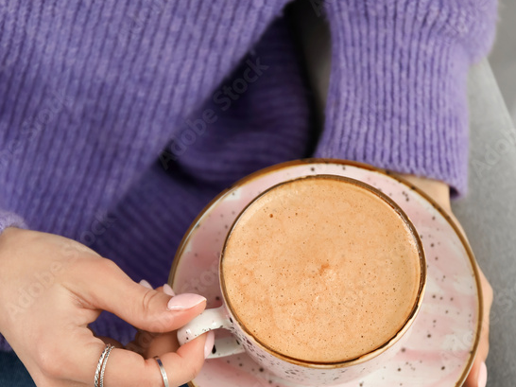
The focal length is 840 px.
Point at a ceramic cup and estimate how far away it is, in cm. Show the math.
Position in the image: (283, 360)
Endpoints: (180, 343), (424, 288)
Apparent size = sqrt((424 - 180)**2 + (343 - 288)**2) = 250 px
True size ~ 11.7 cm
Distance = focal length * true size / apparent size = 840 * 11.7 / 250 = 39.3 cm
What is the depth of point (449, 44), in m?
0.51
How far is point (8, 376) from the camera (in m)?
0.49
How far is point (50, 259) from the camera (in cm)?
42.1
